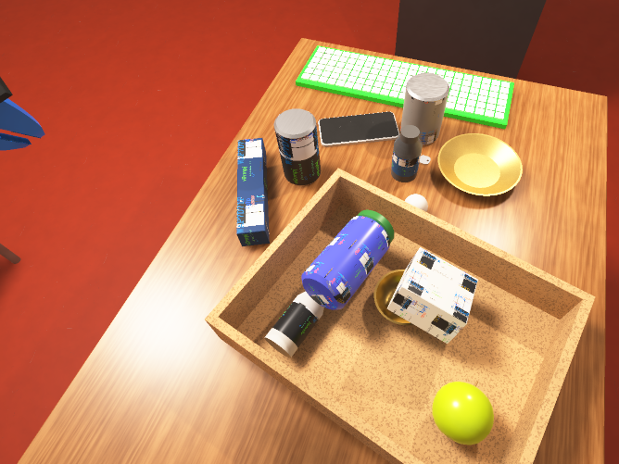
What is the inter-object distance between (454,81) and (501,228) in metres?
0.35

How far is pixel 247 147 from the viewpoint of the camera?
0.75 m

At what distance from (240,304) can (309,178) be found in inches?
10.15

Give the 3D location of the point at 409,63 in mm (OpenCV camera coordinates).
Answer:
(213, -362, 883)

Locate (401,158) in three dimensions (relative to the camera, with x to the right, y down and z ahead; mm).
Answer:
(152, -121, 681)

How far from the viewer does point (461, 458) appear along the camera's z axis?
0.49 metres

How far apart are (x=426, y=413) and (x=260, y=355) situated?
0.22m

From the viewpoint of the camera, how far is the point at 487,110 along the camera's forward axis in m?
0.78

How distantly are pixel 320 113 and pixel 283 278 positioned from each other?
14.57 inches

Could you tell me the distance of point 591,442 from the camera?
486 mm

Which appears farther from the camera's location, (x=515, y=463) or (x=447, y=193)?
(x=447, y=193)

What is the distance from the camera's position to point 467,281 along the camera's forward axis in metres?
0.54

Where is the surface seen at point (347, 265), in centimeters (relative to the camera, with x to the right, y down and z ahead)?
(4.9, 4.3, 53.4)

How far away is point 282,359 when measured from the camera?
577mm

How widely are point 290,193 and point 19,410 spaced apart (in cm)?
118.3

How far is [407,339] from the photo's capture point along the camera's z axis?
574 mm

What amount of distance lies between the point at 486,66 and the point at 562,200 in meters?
1.13

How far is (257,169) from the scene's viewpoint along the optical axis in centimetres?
72.0

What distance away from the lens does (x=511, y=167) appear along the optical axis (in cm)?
70.8
